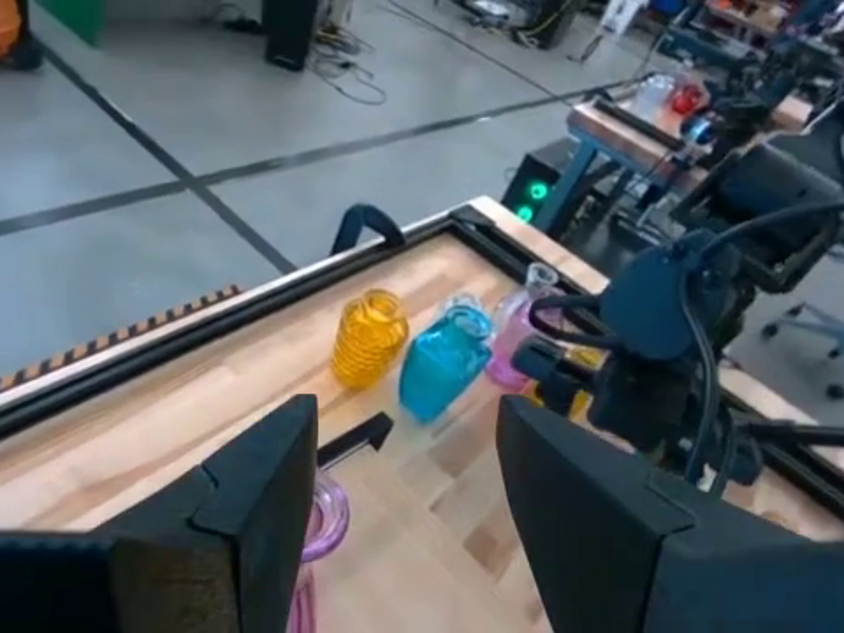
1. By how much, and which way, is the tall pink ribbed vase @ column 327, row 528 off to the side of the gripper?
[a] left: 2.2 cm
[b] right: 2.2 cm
a
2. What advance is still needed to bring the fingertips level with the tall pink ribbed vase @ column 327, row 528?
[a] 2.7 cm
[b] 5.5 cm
b
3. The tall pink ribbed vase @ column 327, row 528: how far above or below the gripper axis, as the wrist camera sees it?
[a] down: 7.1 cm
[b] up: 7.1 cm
a
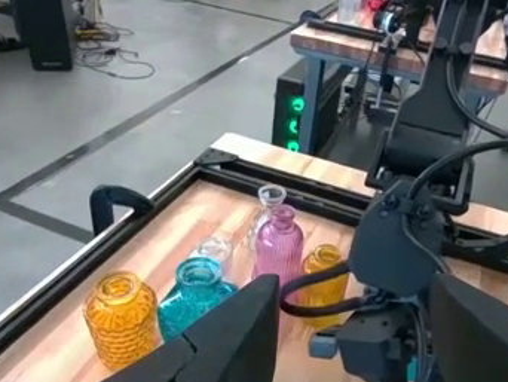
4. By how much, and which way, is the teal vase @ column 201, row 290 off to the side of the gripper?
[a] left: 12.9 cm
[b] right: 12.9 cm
a
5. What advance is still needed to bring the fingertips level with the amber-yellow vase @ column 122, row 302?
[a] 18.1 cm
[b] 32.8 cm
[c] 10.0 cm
b
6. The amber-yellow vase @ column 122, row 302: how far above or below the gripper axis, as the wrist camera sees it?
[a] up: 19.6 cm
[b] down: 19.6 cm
b
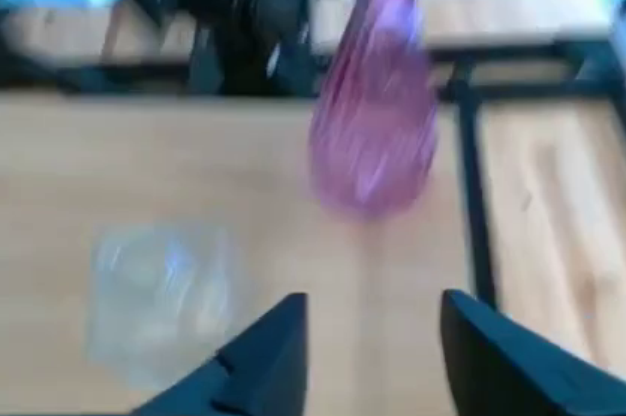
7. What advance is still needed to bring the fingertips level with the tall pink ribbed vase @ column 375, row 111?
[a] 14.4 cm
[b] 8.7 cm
a
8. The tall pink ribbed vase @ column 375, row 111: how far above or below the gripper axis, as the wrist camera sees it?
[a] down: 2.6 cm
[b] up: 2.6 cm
b
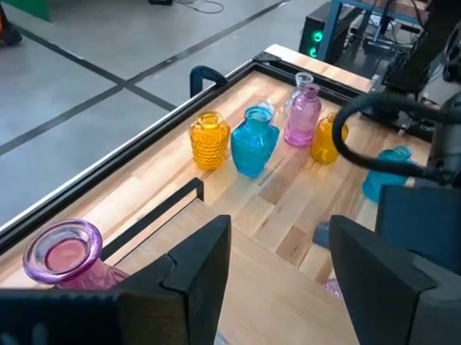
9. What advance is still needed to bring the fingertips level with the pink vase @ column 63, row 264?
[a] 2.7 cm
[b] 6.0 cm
a
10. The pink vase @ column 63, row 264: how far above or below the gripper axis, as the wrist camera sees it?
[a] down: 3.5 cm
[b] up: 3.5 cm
a
